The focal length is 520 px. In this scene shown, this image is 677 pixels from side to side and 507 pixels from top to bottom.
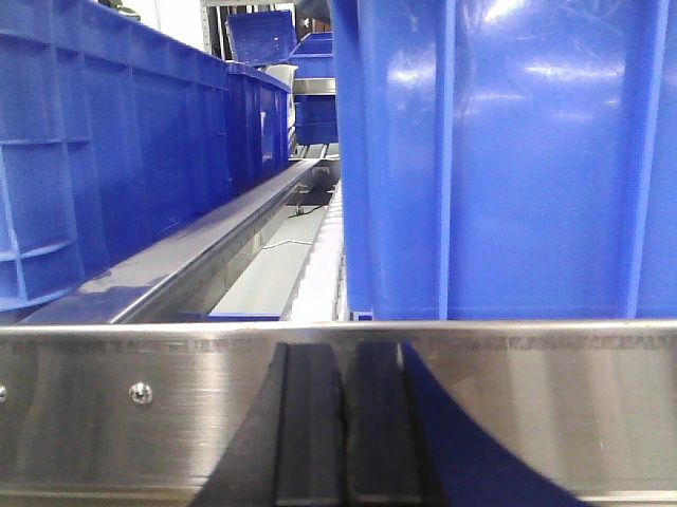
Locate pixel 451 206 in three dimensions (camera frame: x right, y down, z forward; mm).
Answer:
(44, -12, 203)

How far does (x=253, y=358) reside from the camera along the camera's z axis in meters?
0.210

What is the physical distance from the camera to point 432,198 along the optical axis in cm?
20.4

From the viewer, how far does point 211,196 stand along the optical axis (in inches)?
21.96

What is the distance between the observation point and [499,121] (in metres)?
0.195

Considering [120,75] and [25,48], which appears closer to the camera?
[25,48]

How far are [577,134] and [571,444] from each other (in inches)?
4.64

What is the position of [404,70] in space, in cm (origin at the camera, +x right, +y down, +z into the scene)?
(2.4, -6.0, 19.1)

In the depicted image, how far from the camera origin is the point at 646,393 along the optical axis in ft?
0.667

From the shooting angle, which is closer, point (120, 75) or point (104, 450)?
point (104, 450)

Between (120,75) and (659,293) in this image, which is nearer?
(659,293)

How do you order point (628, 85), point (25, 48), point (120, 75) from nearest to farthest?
1. point (628, 85)
2. point (25, 48)
3. point (120, 75)

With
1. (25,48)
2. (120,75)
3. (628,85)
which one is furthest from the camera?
(120,75)

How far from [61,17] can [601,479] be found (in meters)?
0.332

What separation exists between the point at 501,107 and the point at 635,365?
0.112m

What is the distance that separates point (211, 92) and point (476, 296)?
0.434 m

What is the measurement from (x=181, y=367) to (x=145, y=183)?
0.739 ft

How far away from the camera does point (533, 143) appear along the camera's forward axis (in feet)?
0.642

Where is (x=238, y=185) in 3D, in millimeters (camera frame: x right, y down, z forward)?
(-126, -65, 670)

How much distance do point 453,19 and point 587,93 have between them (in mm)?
56

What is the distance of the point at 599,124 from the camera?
0.193m

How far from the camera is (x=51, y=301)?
0.866 ft

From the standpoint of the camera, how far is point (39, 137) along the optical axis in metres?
0.265
